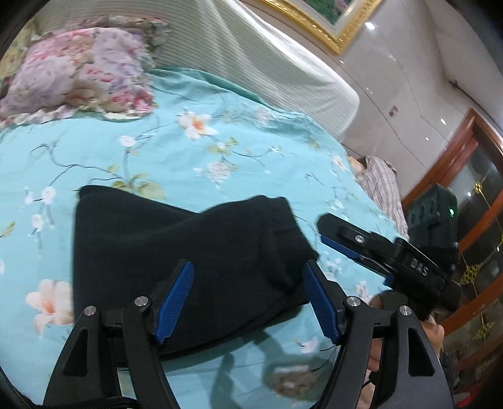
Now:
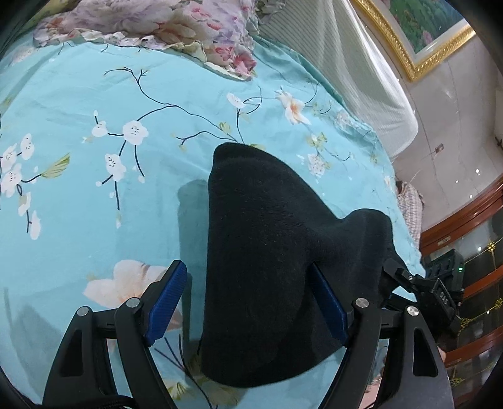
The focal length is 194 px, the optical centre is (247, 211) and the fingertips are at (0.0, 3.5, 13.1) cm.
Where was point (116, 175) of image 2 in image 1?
[38, 227]
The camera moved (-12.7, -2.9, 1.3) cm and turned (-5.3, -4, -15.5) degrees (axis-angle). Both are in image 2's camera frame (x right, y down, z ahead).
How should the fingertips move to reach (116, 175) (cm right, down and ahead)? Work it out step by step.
Match in image 1: (38, 227)
Lens distortion: too large to triangulate
Depth by eye ≈ 12.2 cm
Right of the camera ≈ -10.0 cm
Down from the camera ≈ -2.8 cm
Offset = (right, down, depth) - fingertips = (-10.0, -2.8, 12.2) - (0.0, 3.5, 13.1) = (-10.0, -6.3, -0.9) cm
Would closing now pinch that exact spot? no
